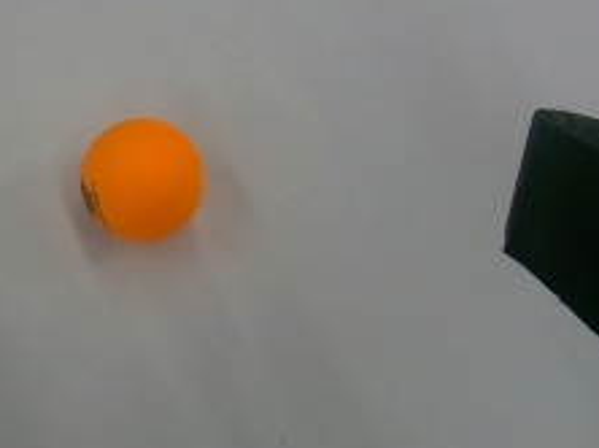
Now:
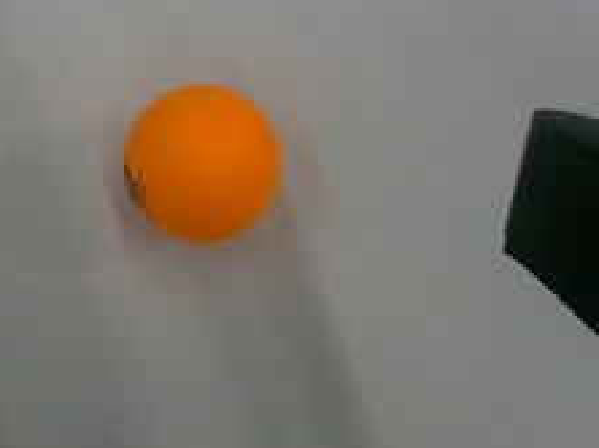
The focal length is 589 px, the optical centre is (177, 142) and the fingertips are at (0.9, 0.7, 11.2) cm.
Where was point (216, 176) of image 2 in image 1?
[154, 179]
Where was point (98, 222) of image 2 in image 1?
[61, 239]
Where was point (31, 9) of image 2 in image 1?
out of view
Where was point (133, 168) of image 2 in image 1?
[88, 182]
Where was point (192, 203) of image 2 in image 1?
[137, 202]
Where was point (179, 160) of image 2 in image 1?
[125, 172]
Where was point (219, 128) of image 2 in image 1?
[153, 143]
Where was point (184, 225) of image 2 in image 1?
[132, 222]
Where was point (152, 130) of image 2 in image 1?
[103, 151]
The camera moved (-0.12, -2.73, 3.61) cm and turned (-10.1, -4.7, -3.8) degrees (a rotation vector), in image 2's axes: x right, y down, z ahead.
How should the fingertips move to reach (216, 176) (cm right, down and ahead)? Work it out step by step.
Match in image 1: (154, 179)
Lens distortion: small
Corrected for the turn = (154, 179) rotated by (10.1, 4.7, 3.8) degrees = (203, 75)
Shift in y = 75 - 176 = -101 px
Pixels from centre = 75 - 142 = -67 px
Depth = (focal length × move down - pixels from centre × move ahead) / shift = (589 × (-2.73) - (-67) × 3.61) / (-101) = (-1607.97 - (-241.87)) / (-101) = -1366.1 / (-101) = 13.5 cm
Right of the camera = (x - centre x) × depth / focal length = (216 - 177) × 13.5 / 589 = 0.9 cm
Down from the camera = (y - centre y) × depth / focal length = (176 - 142) × 13.5 / 589 = 0.8 cm
From the fingertips = (right, down, depth) - fingertips = (0.9, 0.8, 13.5) - (0.9, 0.7, 11.2) = (0.0, 0.1, 2.3) cm
Between the fingers? no
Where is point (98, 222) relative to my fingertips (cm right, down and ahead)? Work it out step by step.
Match in image 1: (61, 239)
Lens distortion: small
Corrected for the turn = (61, 239) rotated by (10.1, 4.7, 3.8) degrees = (109, 128)
Shift in y = 128 - 222 = -94 px
Pixels from centre = 128 - 142 = -14 px
Depth = (focal length × move down - pixels from centre × move ahead) / shift = (589 × (-2.73) - (-14) × 3.61) / (-94) = (-1607.97 - (-50.54)) / (-94) = -1557.43 / (-94) = 16.6 cm
Right of the camera = (x - centre x) × depth / focal length = (98 - 177) × 16.6 / 589 = -2.2 cm
Down from the camera = (y - centre y) × depth / focal length = (222 - 142) × 16.6 / 589 = 2.3 cm
From the fingertips = (right, down, depth) - fingertips = (-2.2, 2.3, 16.6) - (0.9, 0.7, 11.2) = (-3.1, 1.6, 5.4) cm
Between the fingers? no
